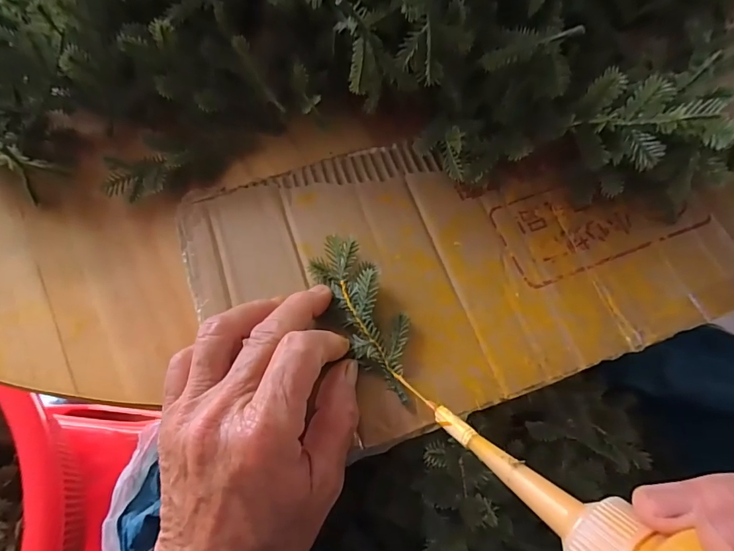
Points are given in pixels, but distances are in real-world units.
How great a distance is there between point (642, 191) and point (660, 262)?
4.7cm

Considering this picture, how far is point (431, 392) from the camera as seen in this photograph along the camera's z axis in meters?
0.23

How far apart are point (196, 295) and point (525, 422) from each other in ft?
0.74

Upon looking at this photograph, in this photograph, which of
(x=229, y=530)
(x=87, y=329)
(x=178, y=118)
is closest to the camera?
(x=229, y=530)

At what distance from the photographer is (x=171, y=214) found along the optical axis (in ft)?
0.89

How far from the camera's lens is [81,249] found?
0.27m

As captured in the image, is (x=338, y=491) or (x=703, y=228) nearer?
(x=338, y=491)

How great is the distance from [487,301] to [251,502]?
153mm

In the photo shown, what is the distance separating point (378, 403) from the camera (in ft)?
0.74

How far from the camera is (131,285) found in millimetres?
258

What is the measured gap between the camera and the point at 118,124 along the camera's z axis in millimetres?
285

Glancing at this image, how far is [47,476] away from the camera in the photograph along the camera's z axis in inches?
13.37

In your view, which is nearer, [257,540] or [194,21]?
[257,540]

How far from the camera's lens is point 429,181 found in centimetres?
27.4

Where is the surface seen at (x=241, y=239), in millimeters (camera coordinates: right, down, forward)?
(-74, -21, 261)

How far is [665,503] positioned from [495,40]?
0.23 metres

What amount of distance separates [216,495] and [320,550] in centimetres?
17.2

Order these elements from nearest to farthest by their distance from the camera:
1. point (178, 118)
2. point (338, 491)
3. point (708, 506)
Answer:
point (708, 506)
point (338, 491)
point (178, 118)

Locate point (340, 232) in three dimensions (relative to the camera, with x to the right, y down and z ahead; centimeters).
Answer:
(-1.6, -2.6, 26.1)

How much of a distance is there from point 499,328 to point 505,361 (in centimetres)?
1.8

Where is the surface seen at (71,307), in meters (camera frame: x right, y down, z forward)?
(-0.170, 0.018, 0.253)

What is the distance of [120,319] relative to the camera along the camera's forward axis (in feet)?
0.82

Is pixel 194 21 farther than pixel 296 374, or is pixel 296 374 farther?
pixel 194 21
